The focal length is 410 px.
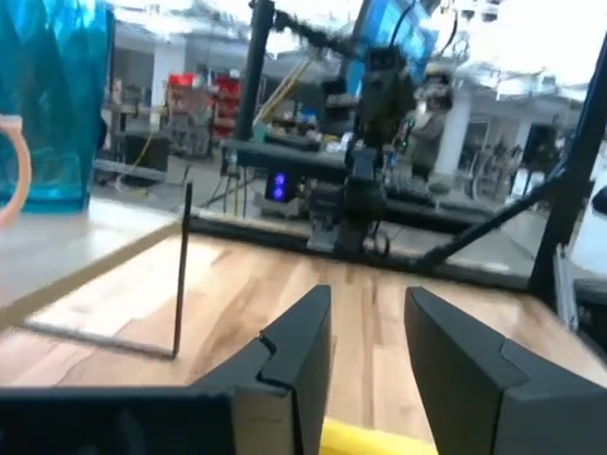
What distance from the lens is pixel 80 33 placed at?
11.80 inches

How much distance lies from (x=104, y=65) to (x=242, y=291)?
0.355 metres

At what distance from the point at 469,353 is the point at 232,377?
39mm

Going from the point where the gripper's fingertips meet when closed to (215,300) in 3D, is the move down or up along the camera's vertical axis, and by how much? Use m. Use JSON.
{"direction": "down", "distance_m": 0.079}

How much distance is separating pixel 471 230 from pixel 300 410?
82.1 centimetres

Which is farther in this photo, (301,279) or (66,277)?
(301,279)

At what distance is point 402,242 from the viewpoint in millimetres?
851

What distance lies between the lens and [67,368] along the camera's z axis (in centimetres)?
39.5

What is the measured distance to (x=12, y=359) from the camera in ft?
1.299

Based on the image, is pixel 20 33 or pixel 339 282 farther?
pixel 339 282

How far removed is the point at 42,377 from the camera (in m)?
0.378

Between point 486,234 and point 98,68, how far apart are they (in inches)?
28.38

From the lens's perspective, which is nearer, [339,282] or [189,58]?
[339,282]

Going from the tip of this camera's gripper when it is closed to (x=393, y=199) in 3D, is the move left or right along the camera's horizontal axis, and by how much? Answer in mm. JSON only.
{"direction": "right", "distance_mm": 174}

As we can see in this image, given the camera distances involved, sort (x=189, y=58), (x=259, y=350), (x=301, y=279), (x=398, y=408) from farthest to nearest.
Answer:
(x=189, y=58) > (x=301, y=279) > (x=398, y=408) > (x=259, y=350)

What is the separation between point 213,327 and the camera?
50.1cm

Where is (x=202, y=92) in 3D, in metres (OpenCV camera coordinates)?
(-1.027, -1.387, 4.306)

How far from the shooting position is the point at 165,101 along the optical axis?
14.320 feet

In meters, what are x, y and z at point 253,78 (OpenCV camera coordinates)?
(-0.150, -0.453, 1.266)

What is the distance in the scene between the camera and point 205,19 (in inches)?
161.69

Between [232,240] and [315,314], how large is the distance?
0.713 m

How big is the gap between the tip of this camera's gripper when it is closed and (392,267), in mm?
686

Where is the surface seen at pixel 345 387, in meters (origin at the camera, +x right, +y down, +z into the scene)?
(0.045, 0.170, 0.431)

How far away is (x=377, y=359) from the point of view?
487 millimetres

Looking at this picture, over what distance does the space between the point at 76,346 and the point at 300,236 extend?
486 millimetres

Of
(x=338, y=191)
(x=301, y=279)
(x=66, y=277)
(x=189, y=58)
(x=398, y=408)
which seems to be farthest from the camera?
(x=189, y=58)

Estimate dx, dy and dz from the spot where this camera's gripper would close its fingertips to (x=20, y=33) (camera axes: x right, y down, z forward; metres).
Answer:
(-0.201, -0.146, 0.170)
